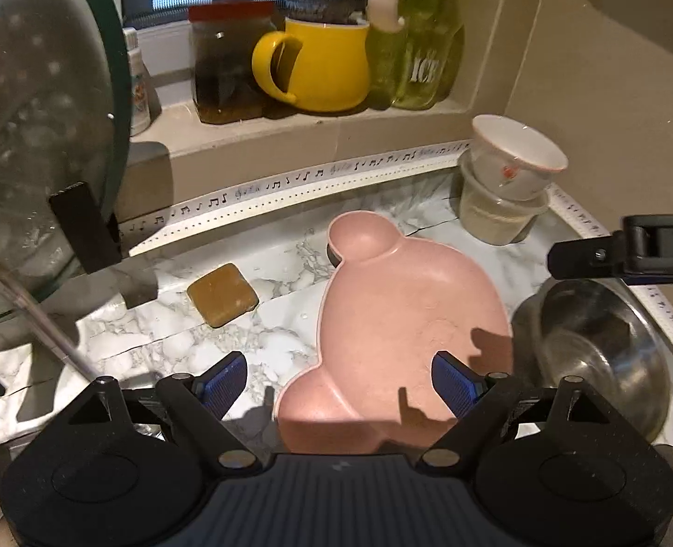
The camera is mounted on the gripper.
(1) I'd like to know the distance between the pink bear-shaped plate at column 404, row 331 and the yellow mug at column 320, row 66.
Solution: About 23.8 cm
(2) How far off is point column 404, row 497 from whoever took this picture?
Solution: About 4.9 cm
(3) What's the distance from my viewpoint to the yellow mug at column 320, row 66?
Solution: About 25.1 cm
